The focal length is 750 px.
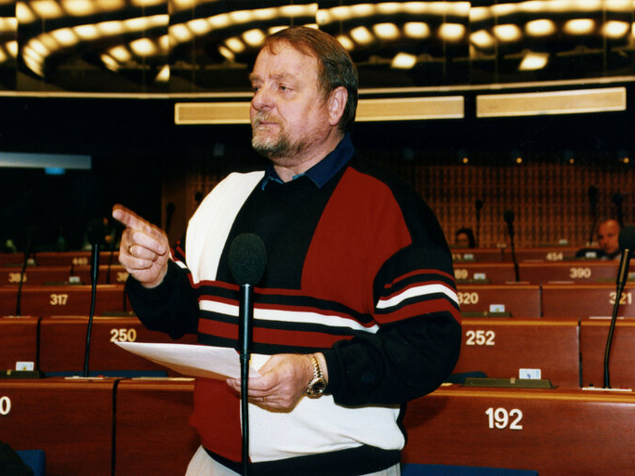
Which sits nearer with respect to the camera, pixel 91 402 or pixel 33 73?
pixel 91 402

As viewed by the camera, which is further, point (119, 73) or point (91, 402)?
point (119, 73)

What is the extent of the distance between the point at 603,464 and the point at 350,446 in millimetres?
1126

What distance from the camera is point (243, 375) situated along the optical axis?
1239 mm

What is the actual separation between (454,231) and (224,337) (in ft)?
42.4

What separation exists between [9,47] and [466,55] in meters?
6.84

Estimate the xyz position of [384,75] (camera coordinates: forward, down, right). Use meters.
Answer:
(11.00, -2.38, 0.98)

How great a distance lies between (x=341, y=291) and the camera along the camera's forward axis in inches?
59.4

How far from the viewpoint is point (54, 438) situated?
2521 millimetres

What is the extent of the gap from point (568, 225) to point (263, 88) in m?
13.1

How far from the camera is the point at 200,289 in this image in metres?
1.69

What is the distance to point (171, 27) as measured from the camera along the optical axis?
11398 mm

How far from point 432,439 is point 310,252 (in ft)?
3.73

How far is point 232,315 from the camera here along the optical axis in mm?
1578

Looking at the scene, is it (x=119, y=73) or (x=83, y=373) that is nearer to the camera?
(x=83, y=373)

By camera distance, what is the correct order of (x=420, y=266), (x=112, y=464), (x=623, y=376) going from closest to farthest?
(x=420, y=266) < (x=112, y=464) < (x=623, y=376)

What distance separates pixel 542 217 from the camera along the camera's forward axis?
45.8 feet

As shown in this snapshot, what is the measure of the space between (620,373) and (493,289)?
1677 millimetres

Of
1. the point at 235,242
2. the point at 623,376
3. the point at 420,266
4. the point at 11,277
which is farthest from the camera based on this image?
the point at 11,277

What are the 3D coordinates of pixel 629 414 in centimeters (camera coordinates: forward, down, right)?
(222, 52, 92)

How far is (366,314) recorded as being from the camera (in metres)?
1.55

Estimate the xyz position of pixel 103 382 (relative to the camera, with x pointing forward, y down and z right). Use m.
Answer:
(2.59, 0.50, -0.75)

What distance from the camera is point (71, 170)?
47.6 ft
